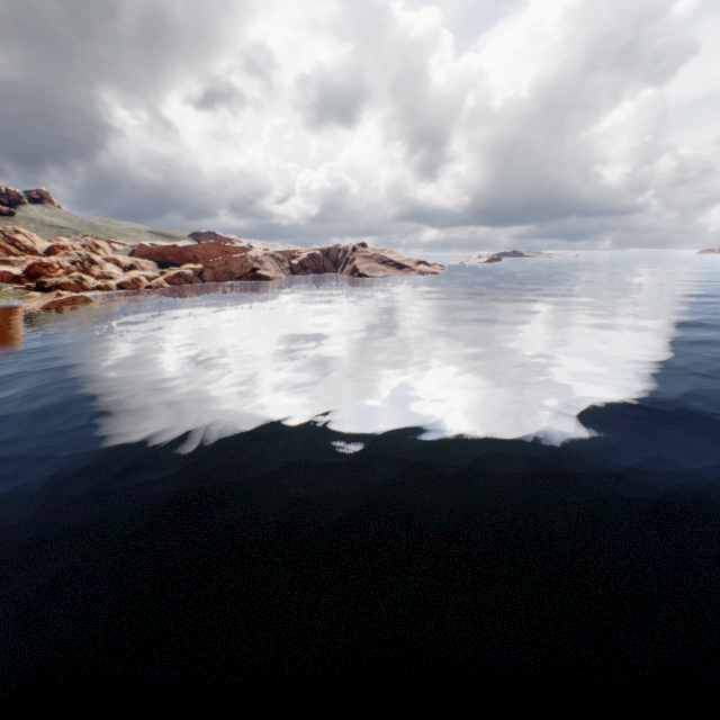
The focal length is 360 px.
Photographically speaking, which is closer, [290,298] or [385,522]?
[385,522]

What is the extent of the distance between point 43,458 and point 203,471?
772 centimetres

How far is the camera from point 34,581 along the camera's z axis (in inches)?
394

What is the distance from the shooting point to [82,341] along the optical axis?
37.5 m

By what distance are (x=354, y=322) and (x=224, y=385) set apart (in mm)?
22227

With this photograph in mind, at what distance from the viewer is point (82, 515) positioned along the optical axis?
12422mm

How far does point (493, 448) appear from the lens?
15914mm

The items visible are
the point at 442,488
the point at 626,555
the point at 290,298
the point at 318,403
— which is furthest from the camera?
the point at 290,298

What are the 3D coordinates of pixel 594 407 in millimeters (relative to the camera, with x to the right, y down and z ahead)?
(12746, 2598, 19562)

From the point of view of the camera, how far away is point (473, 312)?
48469mm

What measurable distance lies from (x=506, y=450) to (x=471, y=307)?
129ft

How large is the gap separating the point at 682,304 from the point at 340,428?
189ft

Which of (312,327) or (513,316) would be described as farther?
(513,316)

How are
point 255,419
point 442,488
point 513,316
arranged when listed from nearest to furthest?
1. point 442,488
2. point 255,419
3. point 513,316

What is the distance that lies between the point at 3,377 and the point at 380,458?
29.9 m

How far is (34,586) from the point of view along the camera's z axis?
9828 mm

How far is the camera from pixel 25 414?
806 inches

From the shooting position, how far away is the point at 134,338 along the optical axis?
38.2 meters

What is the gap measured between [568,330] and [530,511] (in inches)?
1208

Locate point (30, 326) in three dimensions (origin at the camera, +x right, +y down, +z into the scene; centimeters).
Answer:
(-4202, -424, 4597)

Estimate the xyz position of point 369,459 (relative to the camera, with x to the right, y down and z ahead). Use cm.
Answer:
(41, 424, 1532)

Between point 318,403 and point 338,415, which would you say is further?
point 318,403

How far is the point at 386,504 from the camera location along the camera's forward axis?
12625 mm
